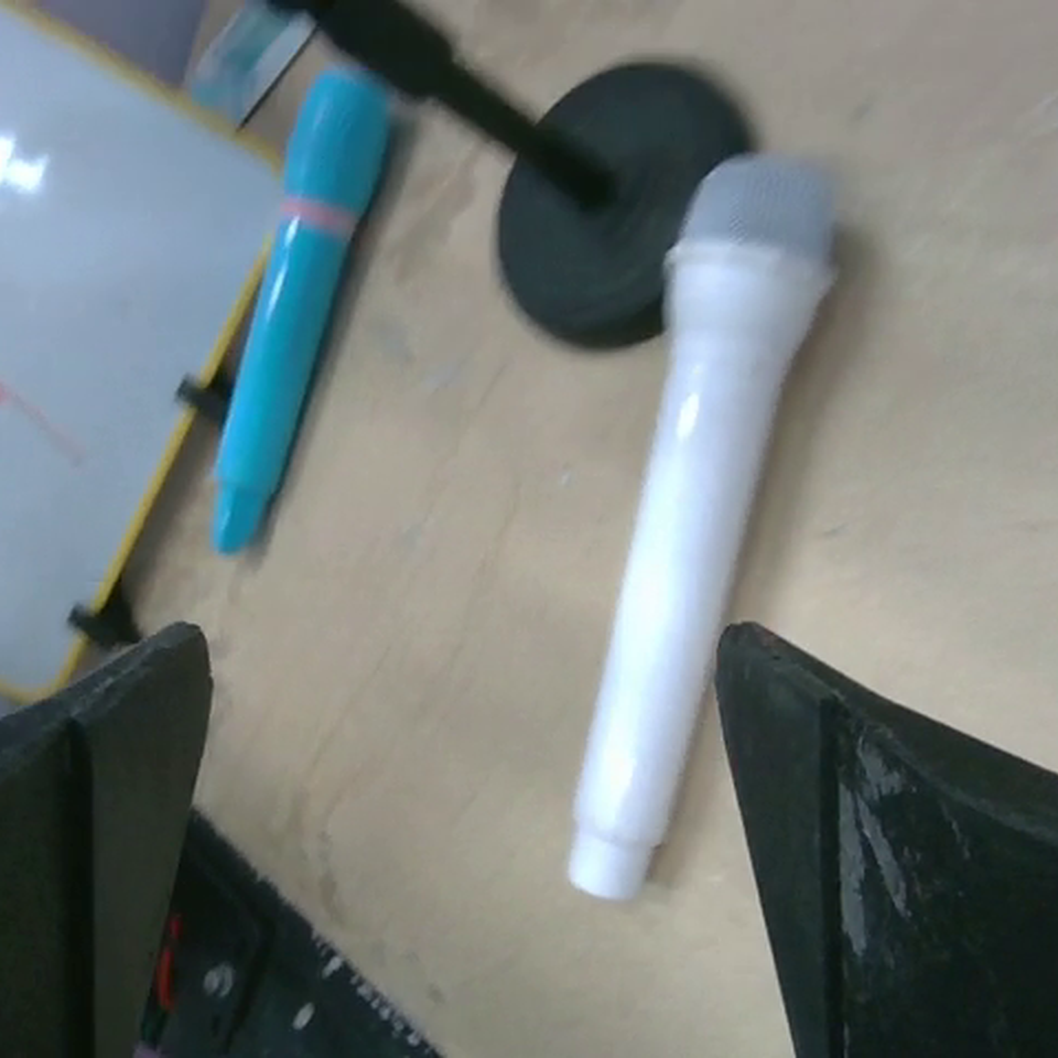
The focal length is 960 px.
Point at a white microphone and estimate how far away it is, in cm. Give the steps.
Pixel: (750, 274)
Edge pixels: (569, 871), (783, 158)
Apparent size = √((783 − 569)² + (871 − 158)²) = 744 px
True size ≈ 23.1 cm
Distance from the camera = focal length × true size / apparent size = 960 × 23.1 / 744 = 29.8 cm
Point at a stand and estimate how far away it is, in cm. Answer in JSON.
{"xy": [616, 155], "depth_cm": 34.6}
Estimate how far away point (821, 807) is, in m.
0.107
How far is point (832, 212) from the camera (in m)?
0.308
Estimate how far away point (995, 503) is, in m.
0.265
